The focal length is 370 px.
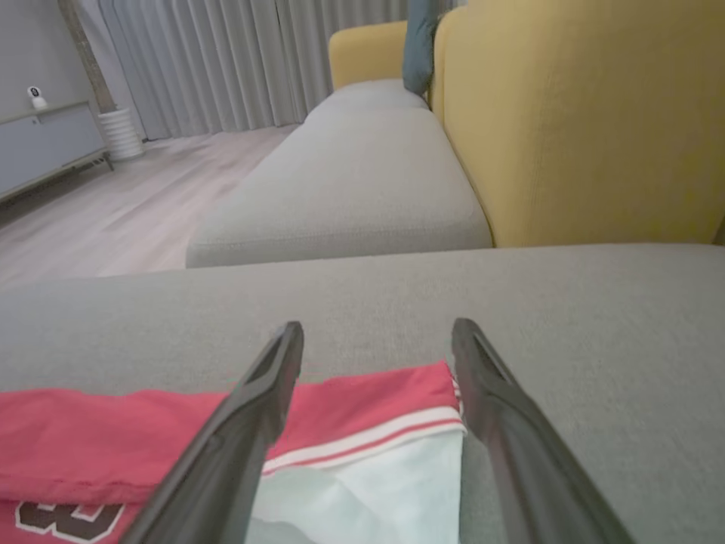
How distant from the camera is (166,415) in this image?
0.844 ft

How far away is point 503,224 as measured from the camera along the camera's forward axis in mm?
613

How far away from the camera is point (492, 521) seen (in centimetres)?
18.2

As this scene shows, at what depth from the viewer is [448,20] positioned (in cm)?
147.6

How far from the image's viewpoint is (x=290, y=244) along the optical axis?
64.5cm

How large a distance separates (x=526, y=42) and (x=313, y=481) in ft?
1.871

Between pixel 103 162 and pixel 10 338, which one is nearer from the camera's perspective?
pixel 10 338

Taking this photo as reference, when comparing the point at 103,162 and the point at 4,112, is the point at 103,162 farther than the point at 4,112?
Yes

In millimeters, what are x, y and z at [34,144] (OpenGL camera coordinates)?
(-1952, 759, -2248)

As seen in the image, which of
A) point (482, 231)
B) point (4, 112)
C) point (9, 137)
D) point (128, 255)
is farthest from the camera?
point (4, 112)

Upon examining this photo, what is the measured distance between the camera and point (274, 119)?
3693 mm

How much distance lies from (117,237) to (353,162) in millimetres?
1343

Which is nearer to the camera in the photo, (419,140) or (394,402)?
(394,402)

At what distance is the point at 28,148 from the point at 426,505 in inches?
116.66

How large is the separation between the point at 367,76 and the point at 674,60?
2474mm

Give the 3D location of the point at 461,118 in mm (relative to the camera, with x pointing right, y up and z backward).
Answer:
(259, 399, -992)

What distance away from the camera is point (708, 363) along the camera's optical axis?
25.5 cm

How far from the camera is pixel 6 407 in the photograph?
0.285 meters

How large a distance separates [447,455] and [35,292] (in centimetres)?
59.3

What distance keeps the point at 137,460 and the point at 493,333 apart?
275 millimetres

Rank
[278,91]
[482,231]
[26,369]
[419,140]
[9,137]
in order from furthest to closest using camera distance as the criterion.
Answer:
[278,91] → [9,137] → [419,140] → [482,231] → [26,369]

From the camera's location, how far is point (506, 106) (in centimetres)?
57.6

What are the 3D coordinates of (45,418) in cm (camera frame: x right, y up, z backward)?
(-23.8, -11.0, -26.8)
